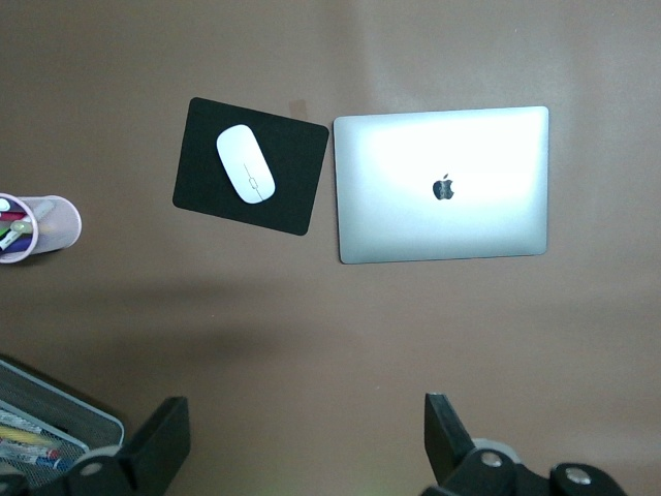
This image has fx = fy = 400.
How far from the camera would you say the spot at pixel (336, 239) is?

Approx. 0.598 metres.

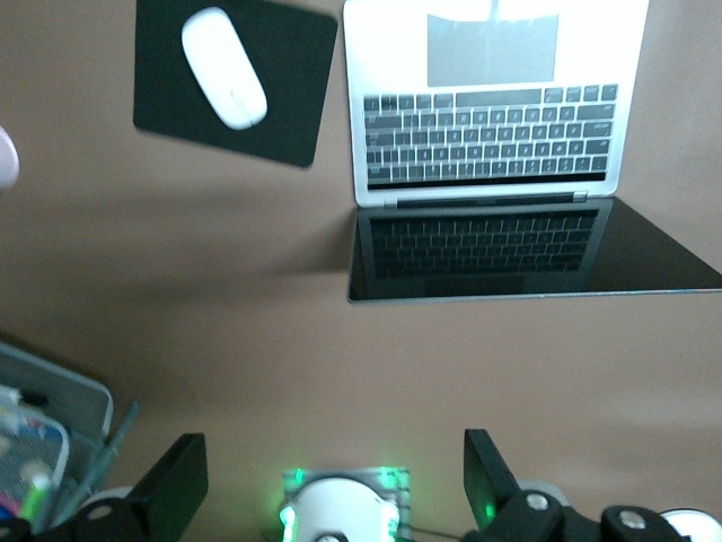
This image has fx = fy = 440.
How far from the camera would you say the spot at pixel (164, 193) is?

Approx. 0.521 metres.

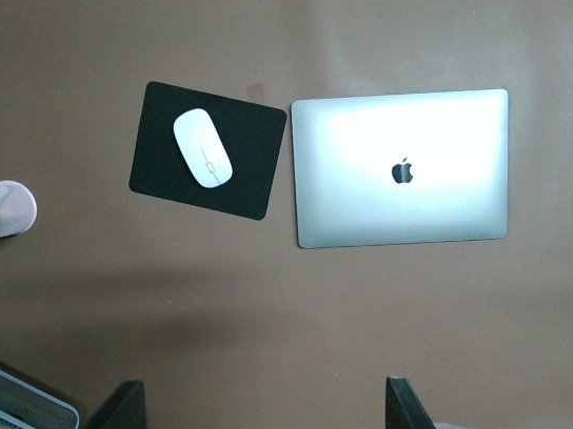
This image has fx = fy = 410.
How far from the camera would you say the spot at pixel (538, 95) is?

Approx. 0.571 metres.

